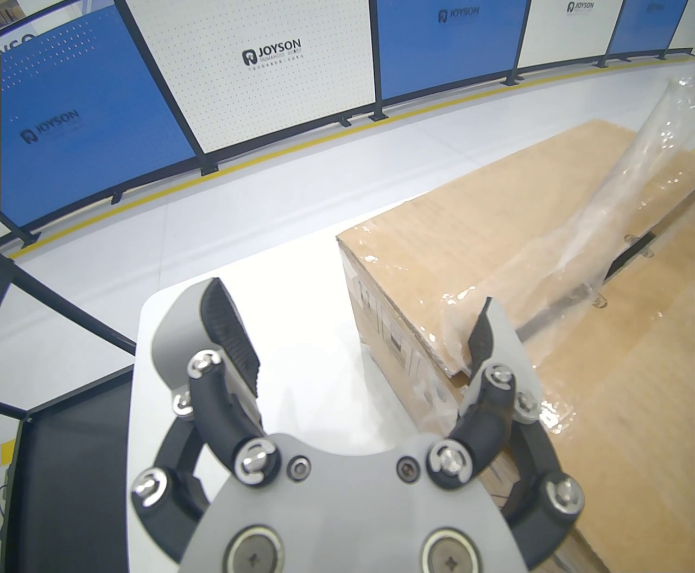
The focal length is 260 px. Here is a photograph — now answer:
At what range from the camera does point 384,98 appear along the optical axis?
2.144 m

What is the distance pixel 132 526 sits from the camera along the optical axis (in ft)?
0.720

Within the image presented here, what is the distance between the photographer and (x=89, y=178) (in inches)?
66.53

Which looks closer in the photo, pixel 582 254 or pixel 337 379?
pixel 582 254

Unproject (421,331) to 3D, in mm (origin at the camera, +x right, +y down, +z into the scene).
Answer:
(32, 21, 124)

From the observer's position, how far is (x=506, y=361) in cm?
8.6

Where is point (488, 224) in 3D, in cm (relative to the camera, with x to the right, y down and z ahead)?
(8.4, -3.9, 16.2)

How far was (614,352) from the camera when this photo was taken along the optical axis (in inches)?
4.08

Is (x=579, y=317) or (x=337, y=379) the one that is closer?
(x=579, y=317)

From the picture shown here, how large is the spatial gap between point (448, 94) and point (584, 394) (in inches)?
119.27

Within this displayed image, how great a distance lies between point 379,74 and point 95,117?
78.38 inches

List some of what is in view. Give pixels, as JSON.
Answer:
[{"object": "tape", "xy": [613, 202]}]

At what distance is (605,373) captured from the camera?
0.328ft

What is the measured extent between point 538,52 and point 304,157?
256.5 centimetres

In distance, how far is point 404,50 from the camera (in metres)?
1.921

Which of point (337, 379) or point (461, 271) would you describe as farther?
point (337, 379)

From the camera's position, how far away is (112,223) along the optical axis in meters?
1.726

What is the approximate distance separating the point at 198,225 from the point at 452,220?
1.777 m
